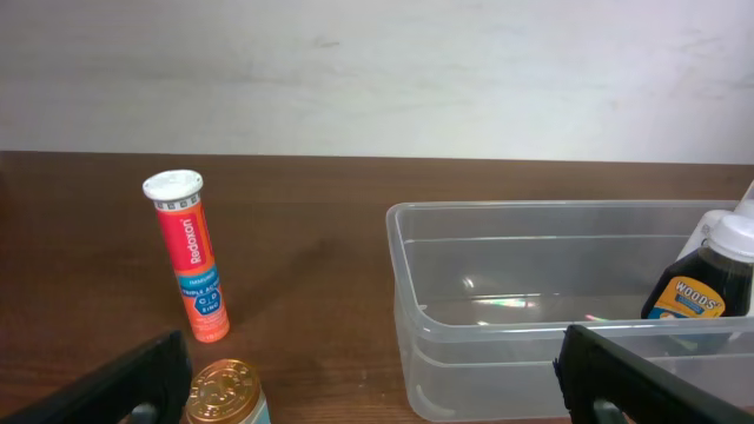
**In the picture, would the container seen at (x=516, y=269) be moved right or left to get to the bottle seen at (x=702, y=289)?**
right

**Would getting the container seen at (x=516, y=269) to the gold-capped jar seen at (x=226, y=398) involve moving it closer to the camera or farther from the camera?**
closer

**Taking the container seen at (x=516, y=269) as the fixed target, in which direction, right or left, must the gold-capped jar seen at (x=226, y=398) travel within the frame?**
right

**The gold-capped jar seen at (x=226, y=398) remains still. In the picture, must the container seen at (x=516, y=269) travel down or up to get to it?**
down

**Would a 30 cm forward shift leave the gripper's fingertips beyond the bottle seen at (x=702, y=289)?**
yep

